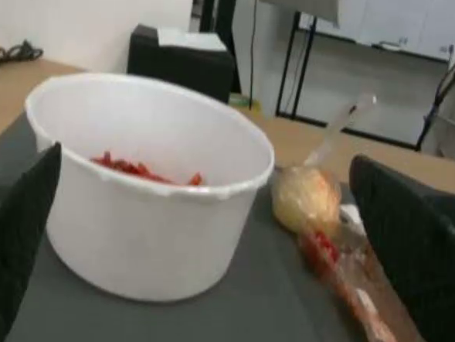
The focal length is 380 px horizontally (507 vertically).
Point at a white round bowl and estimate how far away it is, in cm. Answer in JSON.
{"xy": [140, 238], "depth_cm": 28.5}
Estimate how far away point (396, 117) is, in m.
3.116
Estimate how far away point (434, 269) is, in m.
0.087
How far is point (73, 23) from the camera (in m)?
0.880
